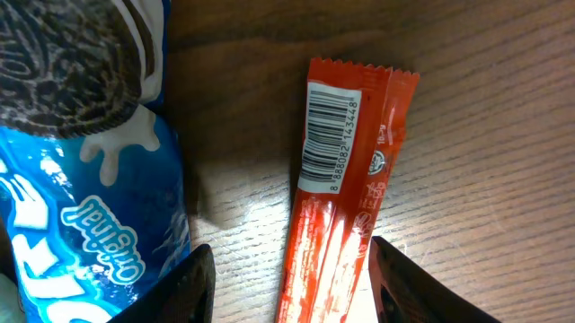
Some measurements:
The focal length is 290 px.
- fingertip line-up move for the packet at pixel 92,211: 45 millimetres to the left; 32 millimetres up.
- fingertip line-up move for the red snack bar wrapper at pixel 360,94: 22 millimetres to the right; 53 millimetres up.
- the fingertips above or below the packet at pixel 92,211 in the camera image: Below.
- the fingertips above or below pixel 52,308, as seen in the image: Above.
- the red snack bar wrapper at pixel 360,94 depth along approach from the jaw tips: 14 millimetres.
